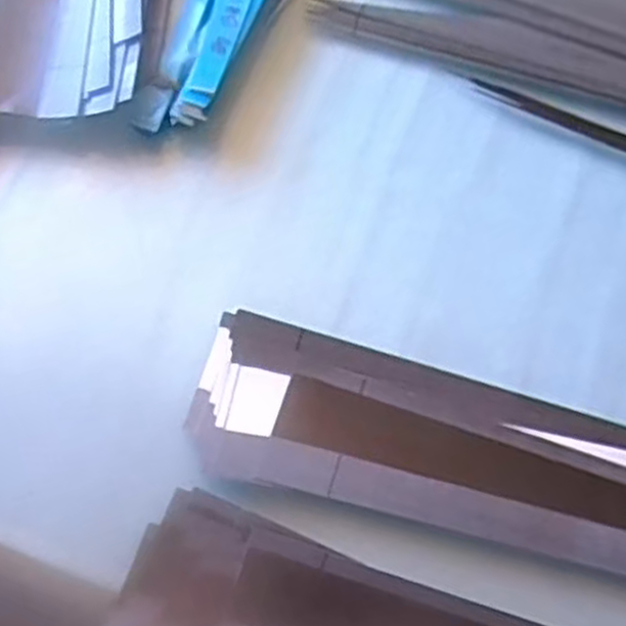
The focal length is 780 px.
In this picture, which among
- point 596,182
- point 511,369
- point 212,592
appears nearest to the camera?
point 212,592

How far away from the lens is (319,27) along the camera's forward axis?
72.5cm

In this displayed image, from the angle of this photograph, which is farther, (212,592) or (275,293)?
(275,293)

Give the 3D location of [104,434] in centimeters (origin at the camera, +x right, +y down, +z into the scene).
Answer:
(-15.2, 8.8, 54.5)

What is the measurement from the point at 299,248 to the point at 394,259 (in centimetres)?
7.5

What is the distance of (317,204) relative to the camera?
2.137ft

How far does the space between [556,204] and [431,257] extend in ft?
0.37

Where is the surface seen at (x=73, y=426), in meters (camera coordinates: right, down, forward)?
(-0.175, 0.083, 0.545)

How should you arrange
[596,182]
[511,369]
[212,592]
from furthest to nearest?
[596,182] → [511,369] → [212,592]

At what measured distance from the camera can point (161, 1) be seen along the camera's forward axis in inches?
28.21

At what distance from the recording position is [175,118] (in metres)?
0.66

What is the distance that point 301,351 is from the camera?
558 millimetres

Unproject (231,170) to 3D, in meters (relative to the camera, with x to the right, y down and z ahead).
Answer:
(-0.070, -0.115, 0.660)

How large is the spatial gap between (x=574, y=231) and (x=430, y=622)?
332 mm

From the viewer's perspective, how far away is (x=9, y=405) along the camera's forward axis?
0.54 m

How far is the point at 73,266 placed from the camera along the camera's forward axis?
0.60 metres

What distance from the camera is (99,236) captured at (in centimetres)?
60.8

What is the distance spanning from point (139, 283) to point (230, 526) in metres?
0.21

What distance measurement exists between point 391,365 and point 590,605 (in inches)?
8.04

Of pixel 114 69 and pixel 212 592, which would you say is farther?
pixel 114 69

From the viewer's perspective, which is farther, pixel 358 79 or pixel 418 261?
pixel 358 79

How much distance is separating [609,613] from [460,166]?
14.32 inches

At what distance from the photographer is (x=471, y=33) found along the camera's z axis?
731 mm
